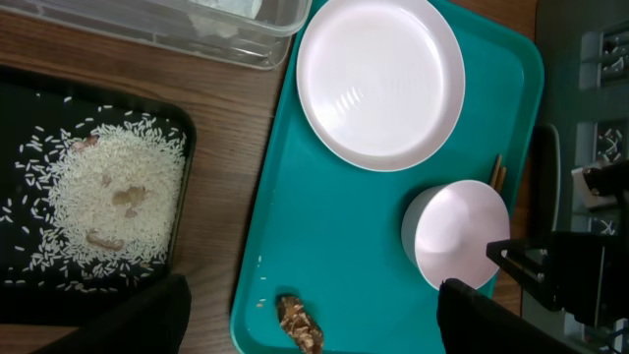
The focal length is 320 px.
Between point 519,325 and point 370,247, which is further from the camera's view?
point 370,247

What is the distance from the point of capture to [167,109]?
281 millimetres

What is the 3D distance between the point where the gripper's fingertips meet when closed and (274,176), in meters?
0.23

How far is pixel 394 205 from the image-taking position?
0.36 m

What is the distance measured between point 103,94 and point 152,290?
252 mm

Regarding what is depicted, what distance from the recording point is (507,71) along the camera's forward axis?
386 mm

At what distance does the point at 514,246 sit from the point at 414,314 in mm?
140

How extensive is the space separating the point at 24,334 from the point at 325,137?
1.026ft

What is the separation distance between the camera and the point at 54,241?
10.52 inches

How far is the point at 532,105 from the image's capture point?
388 mm

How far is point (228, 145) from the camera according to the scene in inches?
11.99

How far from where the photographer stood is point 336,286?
344 mm

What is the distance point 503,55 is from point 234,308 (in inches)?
16.41

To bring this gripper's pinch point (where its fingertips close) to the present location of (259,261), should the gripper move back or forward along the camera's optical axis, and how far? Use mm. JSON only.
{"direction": "forward", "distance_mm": 224}

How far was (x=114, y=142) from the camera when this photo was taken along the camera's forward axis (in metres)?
0.27

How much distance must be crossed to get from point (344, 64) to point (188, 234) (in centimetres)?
22.6

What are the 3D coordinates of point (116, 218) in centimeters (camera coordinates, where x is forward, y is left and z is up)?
(27.8, 17.5, -3.6)

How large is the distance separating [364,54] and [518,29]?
21.8 cm

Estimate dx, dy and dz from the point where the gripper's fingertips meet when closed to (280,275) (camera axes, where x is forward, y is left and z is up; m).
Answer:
(0.231, 0.035, -0.066)

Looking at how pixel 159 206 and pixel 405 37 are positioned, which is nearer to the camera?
pixel 159 206

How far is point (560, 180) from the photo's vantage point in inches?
14.85

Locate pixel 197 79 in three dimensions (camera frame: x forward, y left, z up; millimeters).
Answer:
(292, 109, 91)

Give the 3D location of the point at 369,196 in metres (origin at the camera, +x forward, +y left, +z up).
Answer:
(0.346, -0.058, -0.020)

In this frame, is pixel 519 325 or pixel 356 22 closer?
pixel 519 325

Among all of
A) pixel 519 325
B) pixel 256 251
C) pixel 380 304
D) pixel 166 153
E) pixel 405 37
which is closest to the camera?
pixel 519 325

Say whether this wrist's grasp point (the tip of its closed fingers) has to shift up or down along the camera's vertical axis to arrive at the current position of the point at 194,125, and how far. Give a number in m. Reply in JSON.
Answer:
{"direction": "up", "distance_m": 0.082}

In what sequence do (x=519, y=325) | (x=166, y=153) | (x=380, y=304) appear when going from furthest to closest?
(x=380, y=304) > (x=166, y=153) > (x=519, y=325)
